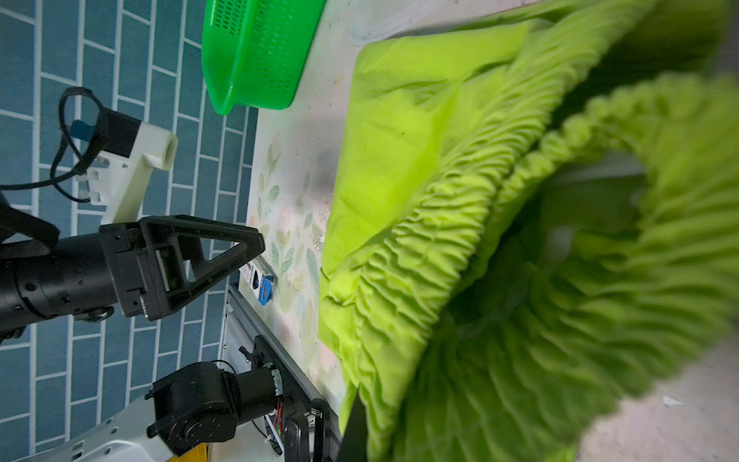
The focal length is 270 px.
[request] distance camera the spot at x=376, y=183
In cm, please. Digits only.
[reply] 23.0
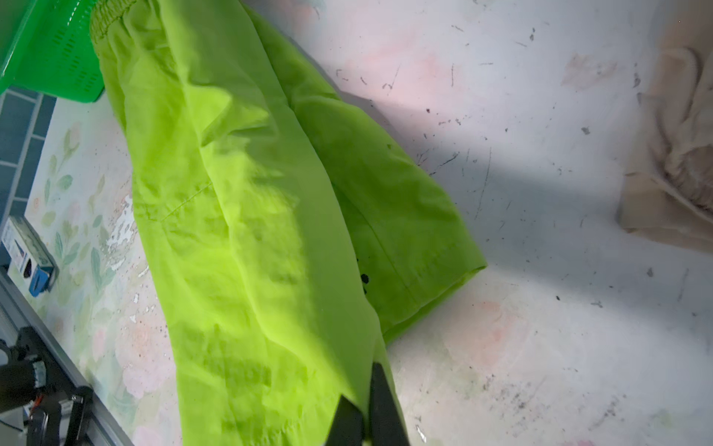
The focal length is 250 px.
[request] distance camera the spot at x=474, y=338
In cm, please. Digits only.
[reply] 17.9
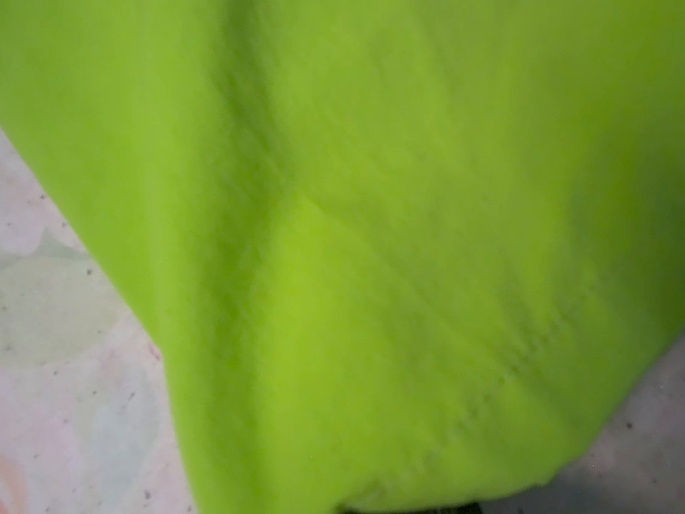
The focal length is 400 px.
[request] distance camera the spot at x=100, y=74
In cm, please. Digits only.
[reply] 12.0
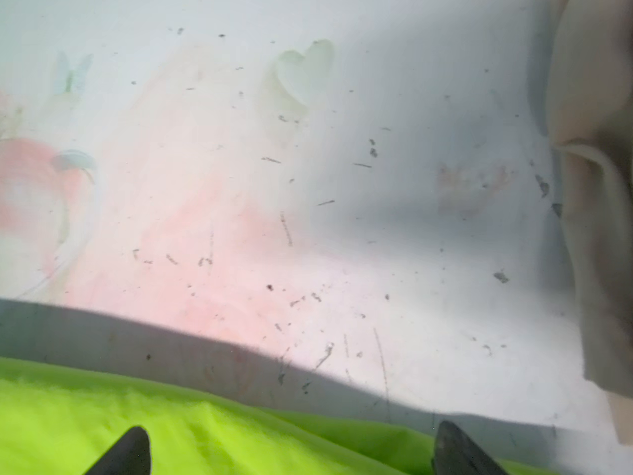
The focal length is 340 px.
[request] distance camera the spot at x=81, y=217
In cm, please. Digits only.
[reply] 23.0
